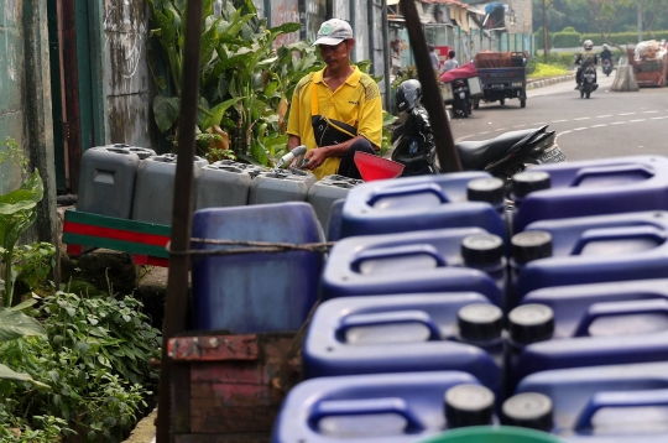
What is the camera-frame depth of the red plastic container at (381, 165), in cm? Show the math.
Edge pixels: (353, 159), (402, 172)
Physical span across the line of sight ≈ 25.6 cm
Span in the image = √((402 - 353)² + (172 - 159)²) = 51 px
Focal length ≈ 1080 px
Distance from the camera = focal length × physical span / span in the image = 1080 × 25.6 / 51 = 542.1 cm
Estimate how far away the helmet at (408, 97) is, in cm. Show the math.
Edge pixels: (408, 79), (408, 110)
Physical span across the line of sight ≈ 21.1 cm
Span in the image = 110 - 79 = 31 px
Distance from the camera = focal length × physical span / span in the image = 1080 × 21.1 / 31 = 735.1 cm
